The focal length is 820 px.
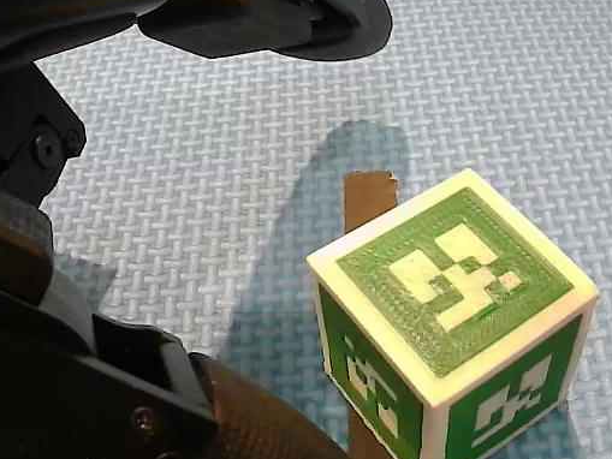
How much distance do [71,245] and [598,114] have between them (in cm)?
14.4

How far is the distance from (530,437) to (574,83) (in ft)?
0.372

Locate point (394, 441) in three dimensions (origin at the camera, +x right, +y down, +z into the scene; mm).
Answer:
(16, 38, 141)

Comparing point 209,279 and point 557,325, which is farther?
point 209,279

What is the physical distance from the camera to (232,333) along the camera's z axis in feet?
0.567

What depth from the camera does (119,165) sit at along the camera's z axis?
21.6 cm

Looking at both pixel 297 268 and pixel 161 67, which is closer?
pixel 297 268

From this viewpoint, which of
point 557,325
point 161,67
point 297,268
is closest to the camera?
point 557,325

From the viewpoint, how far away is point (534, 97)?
0.214m

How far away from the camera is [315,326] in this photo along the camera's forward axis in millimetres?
172

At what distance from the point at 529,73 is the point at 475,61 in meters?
0.017

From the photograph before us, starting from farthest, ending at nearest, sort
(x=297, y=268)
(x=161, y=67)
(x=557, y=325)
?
1. (x=161, y=67)
2. (x=297, y=268)
3. (x=557, y=325)

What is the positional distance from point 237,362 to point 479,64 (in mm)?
116

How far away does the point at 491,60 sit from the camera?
0.746 feet

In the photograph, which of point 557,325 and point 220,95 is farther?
point 220,95

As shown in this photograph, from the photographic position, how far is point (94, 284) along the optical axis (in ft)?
0.615

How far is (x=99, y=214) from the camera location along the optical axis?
0.204 meters

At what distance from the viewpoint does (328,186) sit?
20.0cm

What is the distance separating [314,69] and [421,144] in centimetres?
4.7

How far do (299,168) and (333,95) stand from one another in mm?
31

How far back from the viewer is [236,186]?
0.204 meters

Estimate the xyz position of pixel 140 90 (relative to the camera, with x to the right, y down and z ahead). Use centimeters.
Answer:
(-5.0, -4.2, 23.9)

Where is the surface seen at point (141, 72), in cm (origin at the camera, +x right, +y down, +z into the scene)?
(-5.1, -4.9, 24.6)
